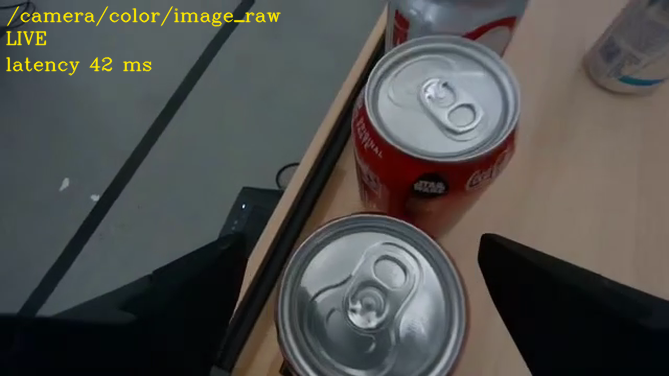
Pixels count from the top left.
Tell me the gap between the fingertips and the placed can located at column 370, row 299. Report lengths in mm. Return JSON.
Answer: {"value_mm": 19}
